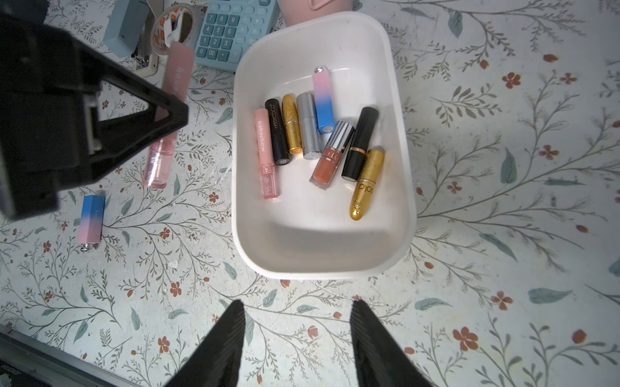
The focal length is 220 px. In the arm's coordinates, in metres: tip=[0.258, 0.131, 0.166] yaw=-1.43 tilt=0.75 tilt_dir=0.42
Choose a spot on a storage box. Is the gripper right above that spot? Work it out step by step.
Storage box: pixel (298, 235)
Going straight down, the gripper lands at: (329, 283)
Offset right in the picture: about -0.046 m
Offset up in the picture: about 0.040 m
Picture right, in the arm's axes = (cos(yaw), sin(yaw)) = (cos(-1.43), sin(-1.43)) = (0.140, -0.990)
Picture up, in the arm's axes = (-sin(yaw), cos(yaw)) = (0.990, 0.140)
Move = offset right * picture right + offset up * picture up = -0.046 * (0.140, -0.990) + 0.040 * (0.990, 0.140) = (0.033, 0.051) m
Target = tip + move = (0.258, 0.131) + (0.033, 0.051) = (0.291, 0.182) m
Length of the move = sqrt(0.033^2 + 0.051^2) = 0.061 m
Lined up (within 0.02 m)? 0.061 >= 0.02, so no
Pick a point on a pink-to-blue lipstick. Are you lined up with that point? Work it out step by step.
Pink-to-blue lipstick: pixel (325, 121)
Going straight down, the gripper lands at: (329, 283)
Offset right in the picture: about -0.006 m
Offset up in the picture: about 0.163 m
Picture right, in the arm's axes = (cos(yaw), sin(yaw)) = (cos(-1.43), sin(-1.43)) = (0.140, -0.990)
Picture up, in the arm's axes = (-sin(yaw), cos(yaw)) = (0.990, 0.140)
Move = offset right * picture right + offset up * picture up = -0.006 * (0.140, -0.990) + 0.163 * (0.990, 0.140) = (0.161, 0.029) m
Target = tip + move = (0.258, 0.131) + (0.161, 0.029) = (0.419, 0.160) m
Length of the move = sqrt(0.161^2 + 0.029^2) = 0.164 m
Lined up (within 0.02 m)? 0.164 >= 0.02, so no
